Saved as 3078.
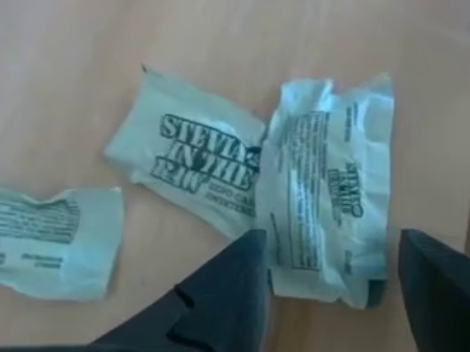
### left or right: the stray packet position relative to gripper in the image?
left

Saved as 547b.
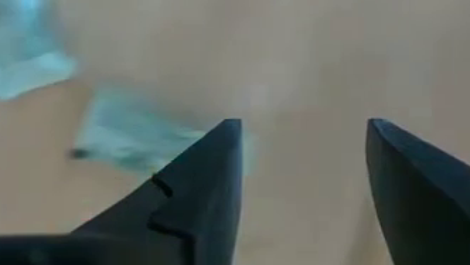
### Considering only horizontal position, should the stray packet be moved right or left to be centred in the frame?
right

